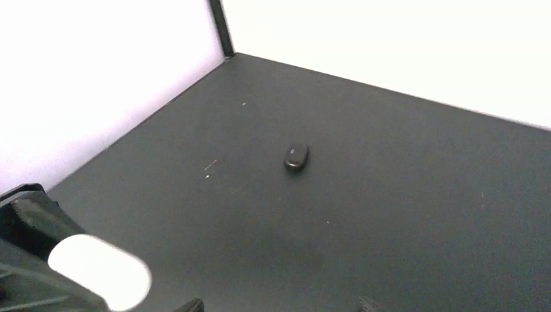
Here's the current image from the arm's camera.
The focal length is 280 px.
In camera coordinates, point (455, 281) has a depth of thirty-six centimetres.
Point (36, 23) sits fifty-two centimetres from the camera.
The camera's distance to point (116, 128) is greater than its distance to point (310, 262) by thirty-one centimetres.
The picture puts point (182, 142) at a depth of sixty-two centimetres.
